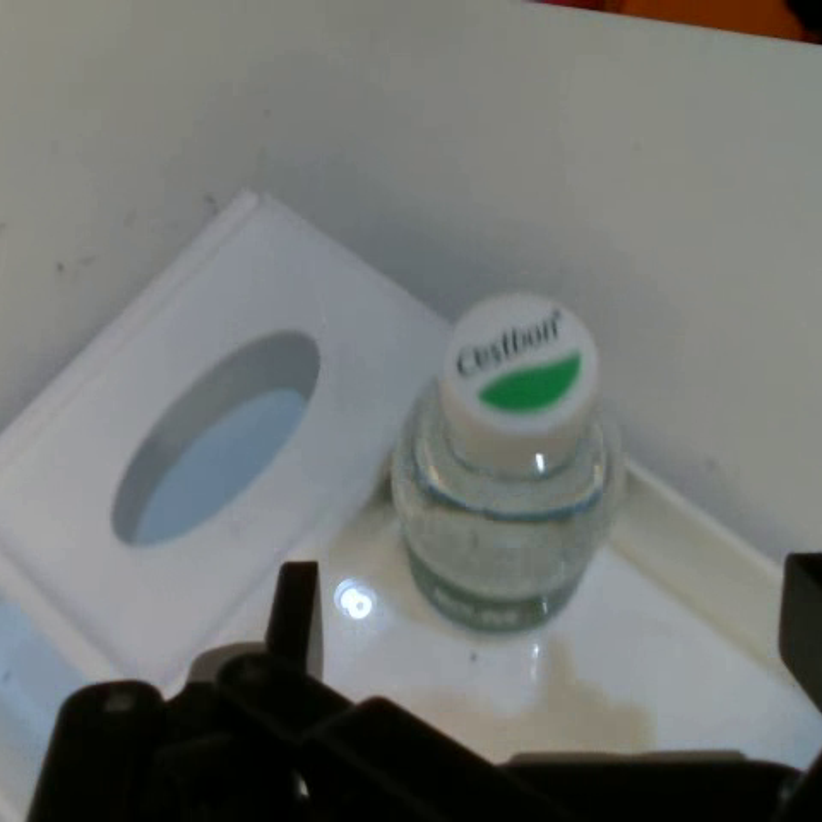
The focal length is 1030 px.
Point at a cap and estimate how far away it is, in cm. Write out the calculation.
Pixel: (521, 363)
Endpoints: (496, 467), (542, 299)
Size in the image = sqrt((542 - 496)^2 + (467 - 299)^2) = 174 px
Physical size: about 3.7 cm
Distance = focal length * physical size / size in the image = 1030 * 3.7 / 174 = 21.9 cm
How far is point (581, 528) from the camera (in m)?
0.26
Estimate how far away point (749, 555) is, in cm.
30.8
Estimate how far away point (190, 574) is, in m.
0.32
